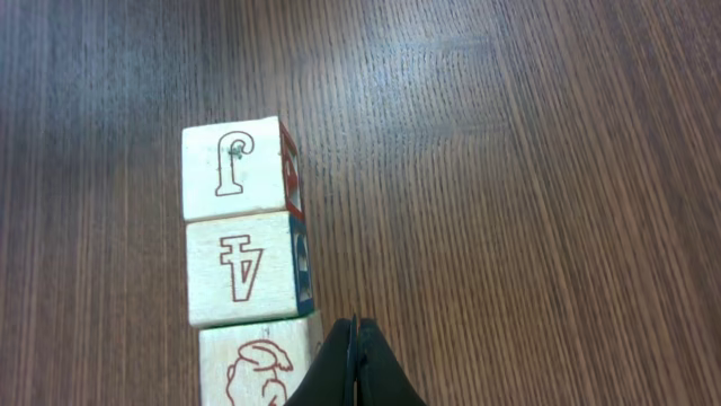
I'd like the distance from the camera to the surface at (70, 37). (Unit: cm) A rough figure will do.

15 centimeters

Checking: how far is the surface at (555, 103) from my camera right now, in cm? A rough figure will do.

14 centimeters

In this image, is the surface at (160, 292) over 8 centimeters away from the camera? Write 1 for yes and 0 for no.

1

